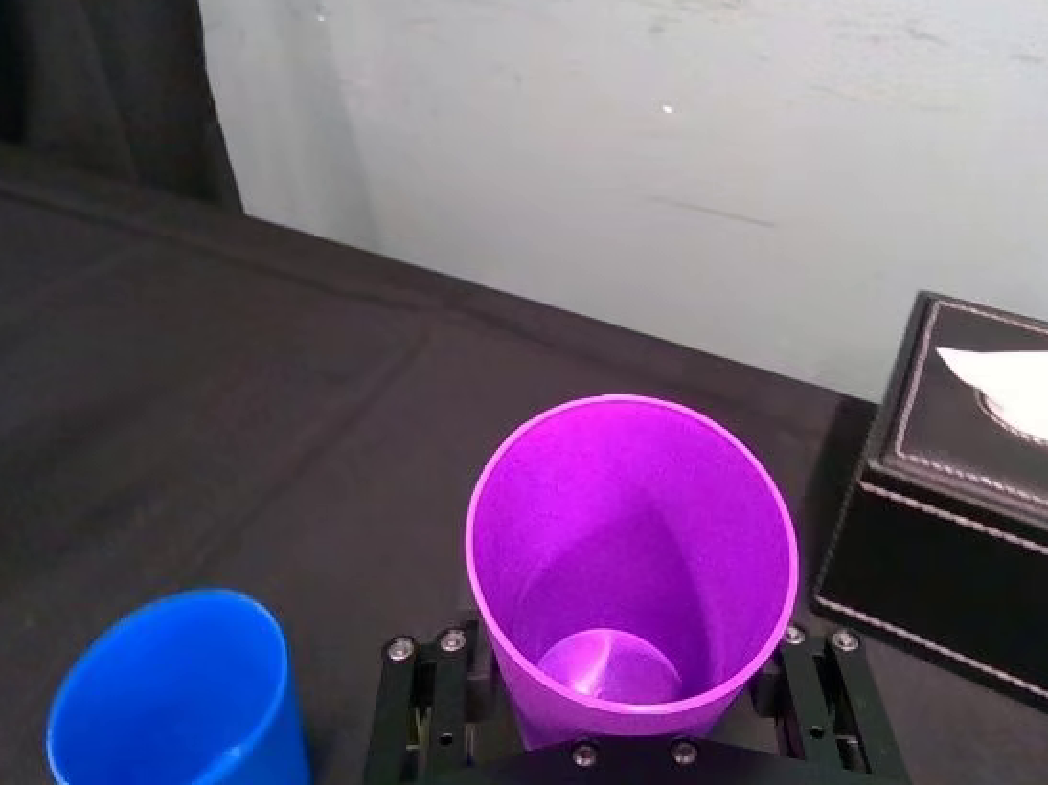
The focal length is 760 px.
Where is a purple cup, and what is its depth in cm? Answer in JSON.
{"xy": [633, 546], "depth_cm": 17.9}
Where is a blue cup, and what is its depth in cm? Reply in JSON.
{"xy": [179, 699], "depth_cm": 25.5}
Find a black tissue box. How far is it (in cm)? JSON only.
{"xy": [1001, 546], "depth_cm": 25.8}
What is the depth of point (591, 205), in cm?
76.8
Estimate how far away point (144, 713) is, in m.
0.244
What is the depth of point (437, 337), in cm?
47.7
